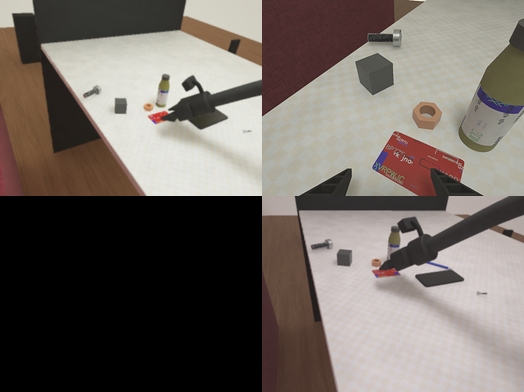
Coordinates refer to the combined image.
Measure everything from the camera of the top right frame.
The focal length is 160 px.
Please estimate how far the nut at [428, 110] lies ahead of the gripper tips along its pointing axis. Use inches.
3.6 inches or so.
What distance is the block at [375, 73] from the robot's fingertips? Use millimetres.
About 142 millimetres from the block at [375, 73].
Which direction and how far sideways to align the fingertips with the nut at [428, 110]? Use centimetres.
Around 5.1 centimetres to the right.
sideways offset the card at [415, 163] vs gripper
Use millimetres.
It's 26 millimetres to the right.
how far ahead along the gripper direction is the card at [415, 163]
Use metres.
That'd be 0.041 metres.
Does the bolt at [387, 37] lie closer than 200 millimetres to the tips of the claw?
No
